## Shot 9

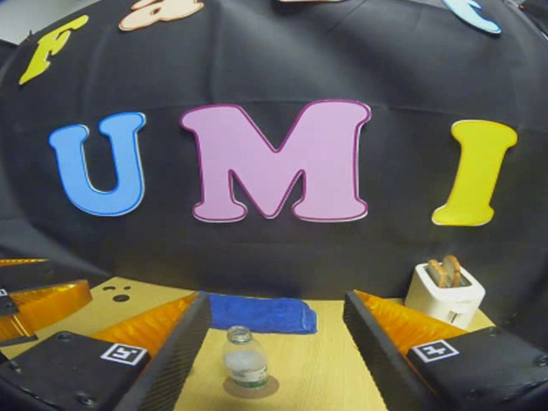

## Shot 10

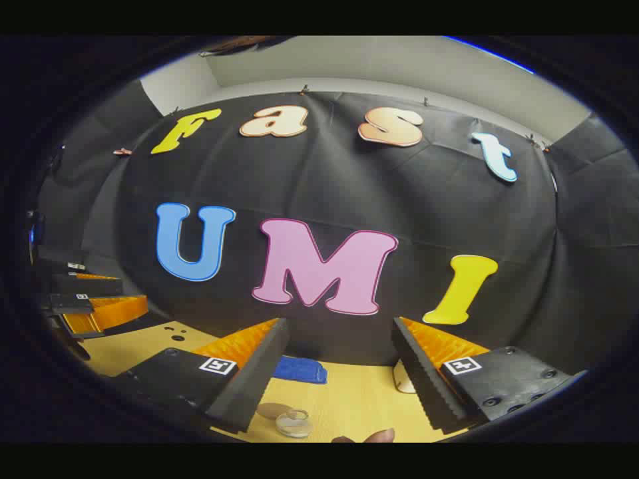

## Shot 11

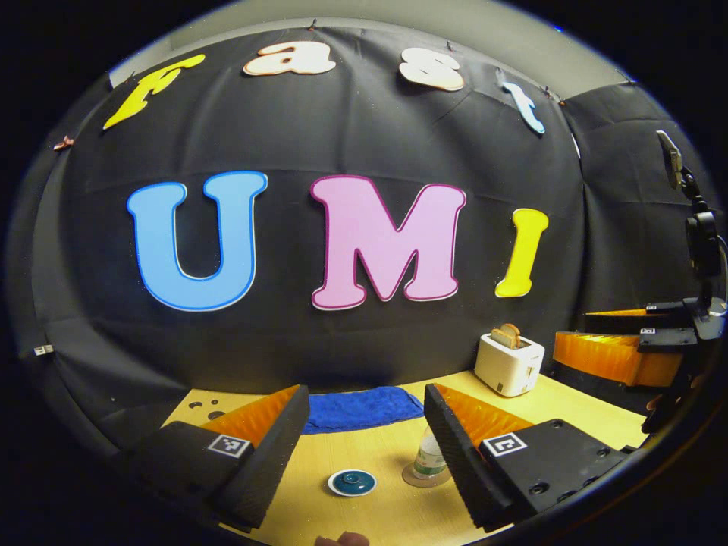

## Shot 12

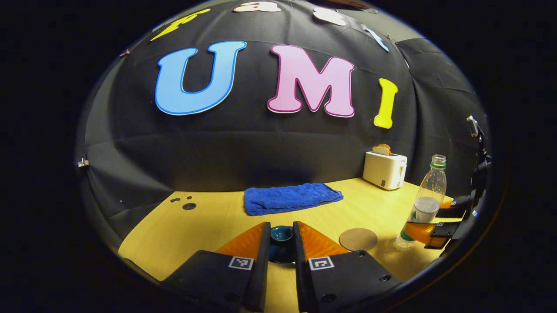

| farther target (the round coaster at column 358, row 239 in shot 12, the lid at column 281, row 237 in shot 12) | round coaster |
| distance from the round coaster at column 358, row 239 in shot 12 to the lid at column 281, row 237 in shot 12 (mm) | 257 |
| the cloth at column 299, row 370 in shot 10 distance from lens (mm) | 608 |
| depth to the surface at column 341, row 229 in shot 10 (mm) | 603 |
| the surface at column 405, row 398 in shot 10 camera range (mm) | 472 |
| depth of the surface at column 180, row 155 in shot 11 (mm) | 362 |
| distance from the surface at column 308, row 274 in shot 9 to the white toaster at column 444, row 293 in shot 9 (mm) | 337 |
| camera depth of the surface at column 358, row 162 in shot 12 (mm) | 575 |
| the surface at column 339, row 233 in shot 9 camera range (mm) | 598 |
